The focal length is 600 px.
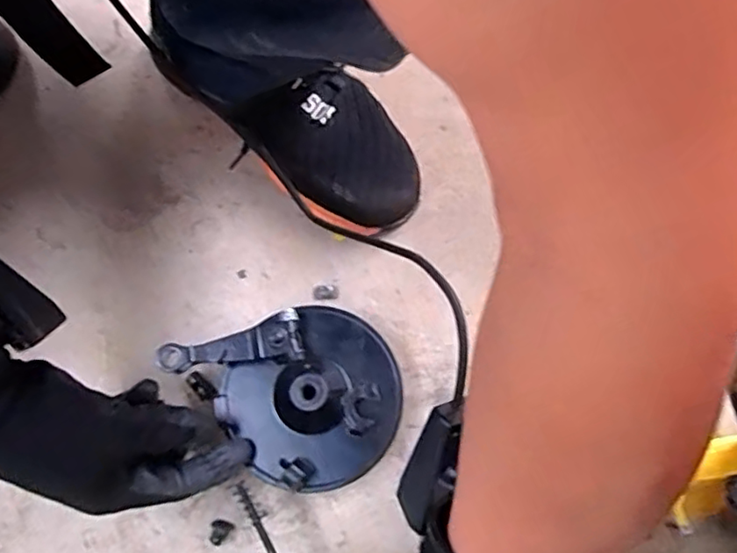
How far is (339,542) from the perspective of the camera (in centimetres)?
43.3

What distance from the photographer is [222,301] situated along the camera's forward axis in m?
0.479

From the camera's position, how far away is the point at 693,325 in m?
0.124

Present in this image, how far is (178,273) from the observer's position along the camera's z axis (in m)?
0.484

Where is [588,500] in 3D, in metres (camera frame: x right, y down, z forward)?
(0.062, 0.063, 0.170)

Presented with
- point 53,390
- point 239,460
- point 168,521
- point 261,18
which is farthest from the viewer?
point 168,521

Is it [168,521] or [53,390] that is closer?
[53,390]

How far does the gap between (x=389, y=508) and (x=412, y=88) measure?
0.346 m

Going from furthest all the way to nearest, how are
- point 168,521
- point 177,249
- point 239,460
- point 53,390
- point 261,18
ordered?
point 177,249 → point 168,521 → point 239,460 → point 53,390 → point 261,18

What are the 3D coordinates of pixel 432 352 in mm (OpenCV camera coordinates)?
(50, 59, 470)

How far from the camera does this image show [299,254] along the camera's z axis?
491mm

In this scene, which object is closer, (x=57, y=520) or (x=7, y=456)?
(x=7, y=456)

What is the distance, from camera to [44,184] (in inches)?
19.91

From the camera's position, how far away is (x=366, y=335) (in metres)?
0.437

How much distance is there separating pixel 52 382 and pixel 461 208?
32.6 cm

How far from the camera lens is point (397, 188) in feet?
1.485

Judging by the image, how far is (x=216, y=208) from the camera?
0.502 m

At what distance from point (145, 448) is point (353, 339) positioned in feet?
0.510

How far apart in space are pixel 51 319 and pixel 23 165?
0.722 feet

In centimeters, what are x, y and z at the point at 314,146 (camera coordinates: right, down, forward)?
(-4.0, -9.6, 44.6)

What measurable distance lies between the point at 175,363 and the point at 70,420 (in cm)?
9.7

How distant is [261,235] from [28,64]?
10.28 inches

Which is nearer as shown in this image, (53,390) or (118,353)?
(53,390)
